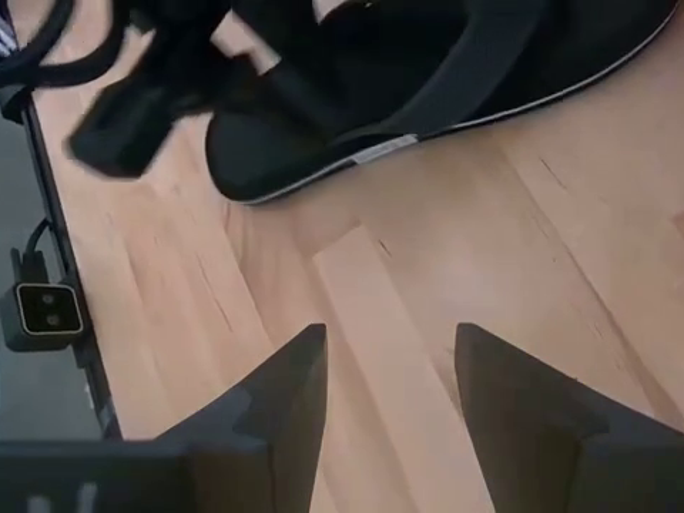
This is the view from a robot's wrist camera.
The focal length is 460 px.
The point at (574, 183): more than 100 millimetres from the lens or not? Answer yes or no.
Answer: yes
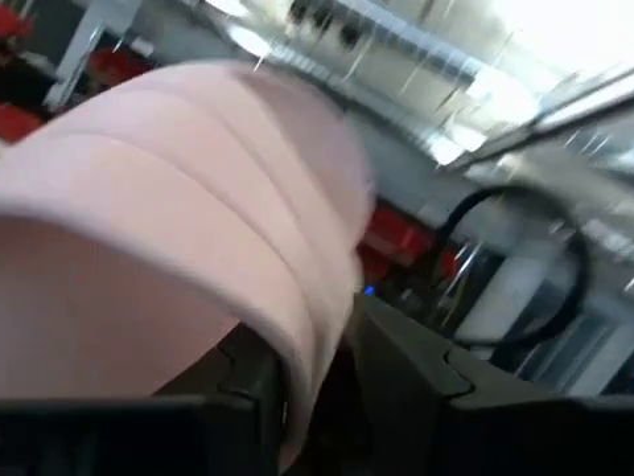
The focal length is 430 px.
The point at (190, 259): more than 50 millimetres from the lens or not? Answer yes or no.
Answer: yes
